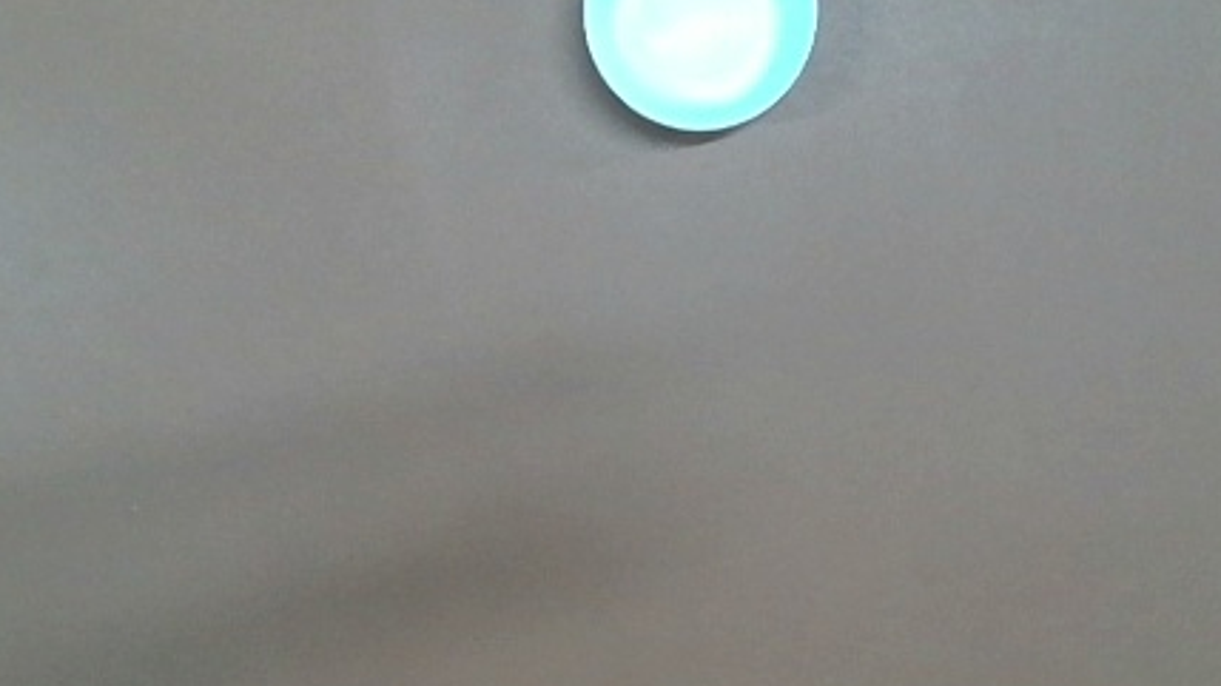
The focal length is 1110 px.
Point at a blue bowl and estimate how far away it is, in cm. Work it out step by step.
Pixel: (698, 1)
Endpoints: (584, 11), (815, 11)
Size in the image = 815 - 584 = 231 px
True size ≈ 12.1 cm
Depth = focal length × true size / size in the image = 1110 × 12.1 / 231 = 58.1 cm
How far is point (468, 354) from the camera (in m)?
0.628
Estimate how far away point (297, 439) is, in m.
0.636
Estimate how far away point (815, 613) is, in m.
0.654
